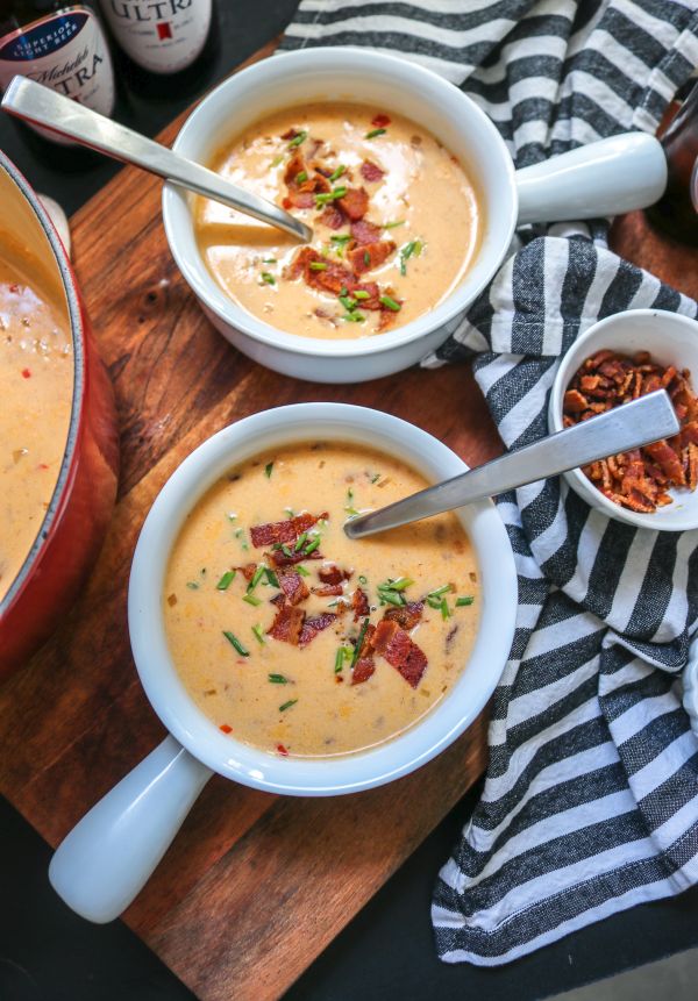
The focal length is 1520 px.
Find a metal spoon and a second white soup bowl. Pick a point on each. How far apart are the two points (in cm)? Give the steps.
Metal spoon: at (533, 462), depth ~ 50.9 cm
Second white soup bowl: at (193, 735), depth ~ 53.3 cm
Difference across the image ~ 15.0 cm
Depth difference = 53.3 - 50.9 = 2.4 cm
Straight-line distance = sqrt(difference across the image**2 + depth difference**2) = sqrt(15.0**2 + 2.4**2) = 15.2 cm
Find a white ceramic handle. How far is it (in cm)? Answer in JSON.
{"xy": [126, 834], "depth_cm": 51.6}
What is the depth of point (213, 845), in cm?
57.7
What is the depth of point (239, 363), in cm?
60.2
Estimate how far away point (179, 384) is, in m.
0.600
